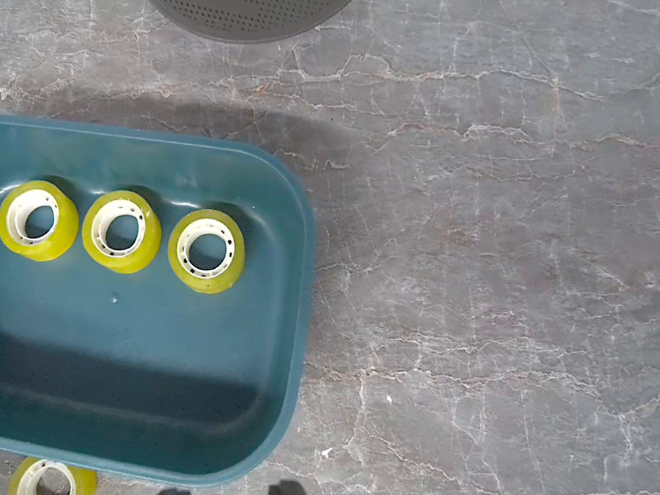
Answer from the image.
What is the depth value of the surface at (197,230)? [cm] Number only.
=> 28.0
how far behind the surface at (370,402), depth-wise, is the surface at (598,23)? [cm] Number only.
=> 8.0
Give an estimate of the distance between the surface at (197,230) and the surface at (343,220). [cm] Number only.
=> 9.6
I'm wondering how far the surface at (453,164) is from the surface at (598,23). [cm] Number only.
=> 14.0
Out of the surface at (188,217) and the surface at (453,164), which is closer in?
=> surface at (188,217)
